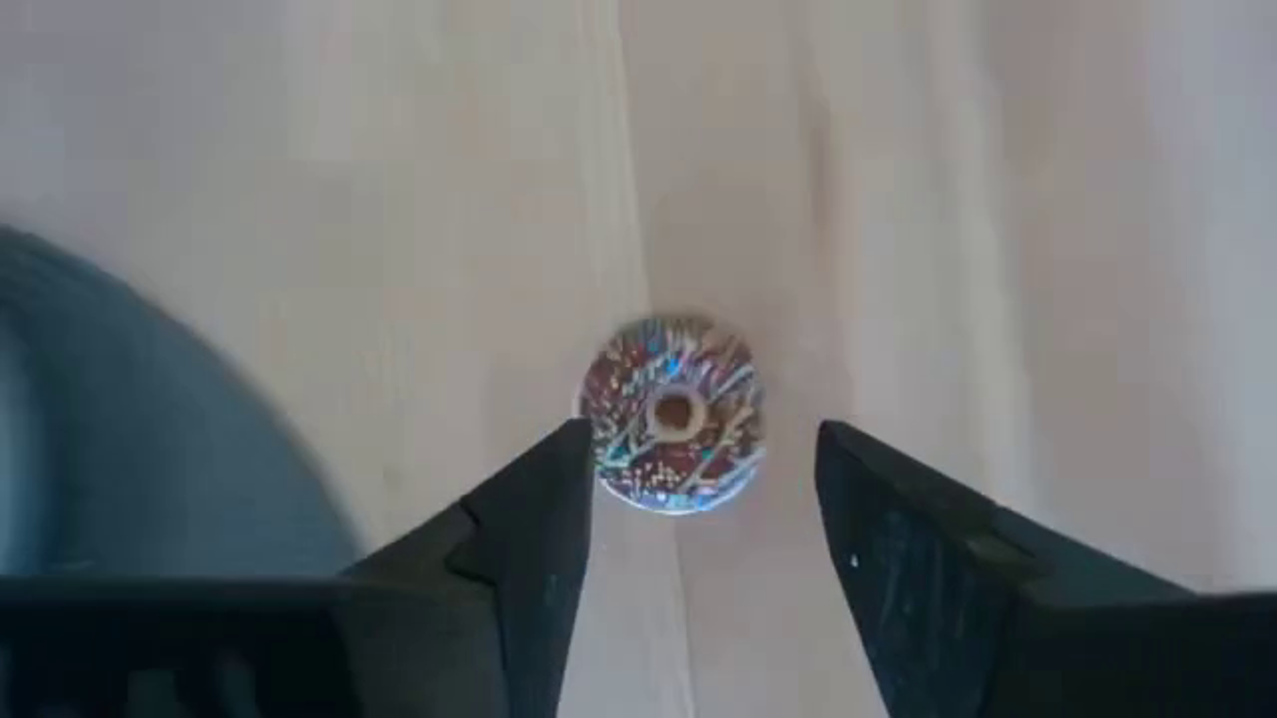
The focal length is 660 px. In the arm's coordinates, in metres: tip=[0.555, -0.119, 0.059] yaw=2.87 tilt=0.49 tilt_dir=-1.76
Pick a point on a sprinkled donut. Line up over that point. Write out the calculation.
Sprinkled donut: pixel (675, 415)
Where the gripper would land: (690, 461)
Error right in the image ≈ -0.003 m
Error up in the image ≈ 0.012 m
Image right, in the arm's axes = (cos(yaw), sin(yaw)) = (cos(2.87), sin(2.87)) = (-0.963, 0.268)
Image up, in the arm's axes = (-sin(yaw), cos(yaw)) = (-0.268, -0.963)
Move = error right × image right + error up × image up = -0.003 × (-0.963, 0.268) + 0.012 × (-0.268, -0.963) = (0.000, -0.012) m
Goal = tip + move = (0.555, -0.119) + (0.000, -0.012) = (0.555, -0.131) m
Length of the move = √(0.000² + (-0.012)²) = 0.012 m
Lined up before the move (within 0.02 m)? 0.012 < 0.02, so yes
